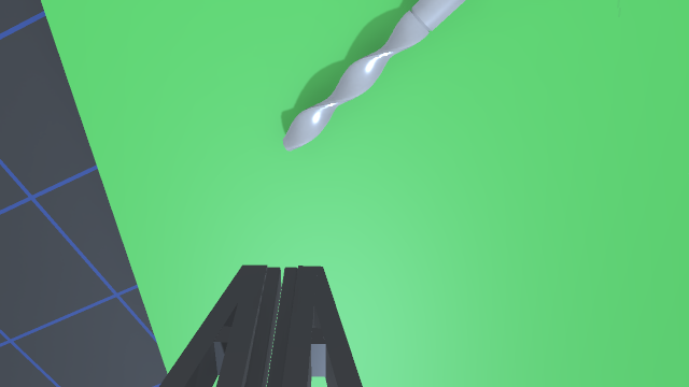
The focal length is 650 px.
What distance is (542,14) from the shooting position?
0.13 m

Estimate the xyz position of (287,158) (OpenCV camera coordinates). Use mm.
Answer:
(-12, -7, 138)

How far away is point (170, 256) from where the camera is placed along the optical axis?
149 mm

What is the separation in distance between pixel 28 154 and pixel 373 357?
97 millimetres

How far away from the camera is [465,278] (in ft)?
0.52

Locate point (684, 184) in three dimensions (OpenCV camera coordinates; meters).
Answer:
(0.079, -0.002, 0.150)

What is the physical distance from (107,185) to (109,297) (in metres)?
0.03

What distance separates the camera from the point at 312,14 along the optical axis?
122 millimetres

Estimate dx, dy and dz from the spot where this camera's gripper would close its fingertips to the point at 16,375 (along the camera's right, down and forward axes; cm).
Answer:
(-7.5, 3.4, 6.3)

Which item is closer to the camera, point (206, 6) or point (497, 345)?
point (206, 6)

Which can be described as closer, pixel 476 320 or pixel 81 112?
pixel 81 112

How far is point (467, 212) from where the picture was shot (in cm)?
14.9

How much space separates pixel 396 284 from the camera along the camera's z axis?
0.16 metres

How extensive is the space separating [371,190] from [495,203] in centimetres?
2.9

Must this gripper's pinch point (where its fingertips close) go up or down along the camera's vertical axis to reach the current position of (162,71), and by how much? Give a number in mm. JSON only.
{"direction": "up", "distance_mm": 37}

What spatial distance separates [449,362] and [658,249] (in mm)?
60

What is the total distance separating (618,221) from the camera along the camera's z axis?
15.4 cm

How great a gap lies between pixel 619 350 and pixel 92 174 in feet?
0.47

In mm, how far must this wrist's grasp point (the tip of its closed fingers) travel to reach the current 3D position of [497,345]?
89

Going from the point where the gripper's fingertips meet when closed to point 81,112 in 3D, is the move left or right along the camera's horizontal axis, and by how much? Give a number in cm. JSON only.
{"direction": "left", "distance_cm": 4.3}

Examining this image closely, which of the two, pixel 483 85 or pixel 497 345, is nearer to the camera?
pixel 483 85

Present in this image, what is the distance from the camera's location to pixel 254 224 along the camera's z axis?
0.15 metres

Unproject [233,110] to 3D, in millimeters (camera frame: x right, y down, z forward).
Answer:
(-23, -17, 131)

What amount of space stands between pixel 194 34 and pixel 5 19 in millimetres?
35

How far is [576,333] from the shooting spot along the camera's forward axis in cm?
17.2
